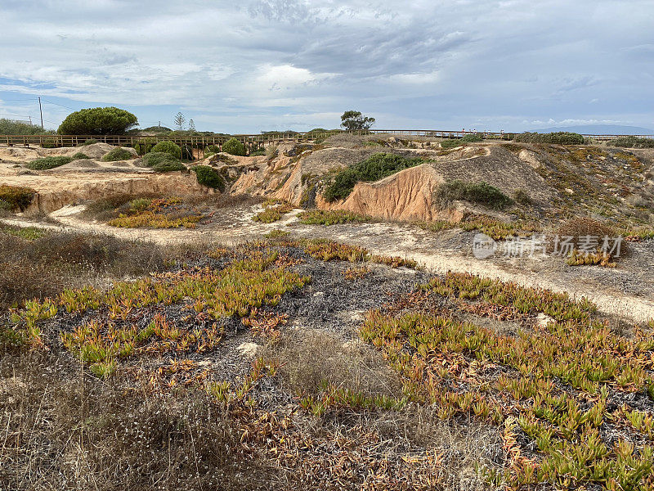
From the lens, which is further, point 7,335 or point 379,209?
point 379,209

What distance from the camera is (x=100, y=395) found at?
14.3 feet

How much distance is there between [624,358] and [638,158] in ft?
87.8

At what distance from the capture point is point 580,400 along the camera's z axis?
4375 millimetres

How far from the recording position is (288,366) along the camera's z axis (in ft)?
16.6

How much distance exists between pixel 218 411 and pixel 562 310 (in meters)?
6.22

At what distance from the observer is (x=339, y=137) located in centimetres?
3591

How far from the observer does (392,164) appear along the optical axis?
21.9 meters

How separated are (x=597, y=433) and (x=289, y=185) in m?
22.3

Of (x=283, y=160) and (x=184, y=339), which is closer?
(x=184, y=339)

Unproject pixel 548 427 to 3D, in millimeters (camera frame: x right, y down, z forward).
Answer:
(2254, 1854, 3914)

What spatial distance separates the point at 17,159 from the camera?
34.8 metres

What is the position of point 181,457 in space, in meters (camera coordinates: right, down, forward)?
(-1.36, 1.96, 3.57)

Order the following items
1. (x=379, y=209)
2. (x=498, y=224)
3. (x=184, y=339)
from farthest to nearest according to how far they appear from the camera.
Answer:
(x=379, y=209) > (x=498, y=224) > (x=184, y=339)

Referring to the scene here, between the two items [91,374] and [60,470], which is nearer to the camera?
[60,470]

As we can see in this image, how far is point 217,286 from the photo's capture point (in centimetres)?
823

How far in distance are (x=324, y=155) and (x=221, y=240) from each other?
13.1m

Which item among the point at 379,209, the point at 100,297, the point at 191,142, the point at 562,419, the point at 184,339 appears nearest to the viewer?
the point at 562,419

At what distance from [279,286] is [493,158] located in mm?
18031

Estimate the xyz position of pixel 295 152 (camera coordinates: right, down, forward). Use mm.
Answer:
(-2449, -7219, 29875)

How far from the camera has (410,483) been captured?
340 centimetres

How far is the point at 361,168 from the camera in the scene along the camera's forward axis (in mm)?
22219

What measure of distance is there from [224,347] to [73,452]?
2.61 m
